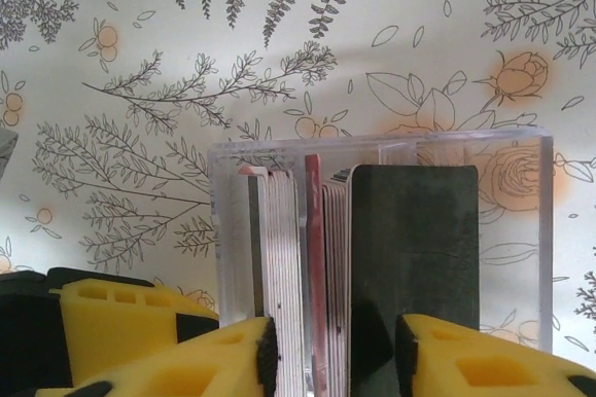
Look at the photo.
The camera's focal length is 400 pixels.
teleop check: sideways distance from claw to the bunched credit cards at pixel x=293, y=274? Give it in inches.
Left by 0.5 in
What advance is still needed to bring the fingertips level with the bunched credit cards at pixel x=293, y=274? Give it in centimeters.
About 2.5 cm
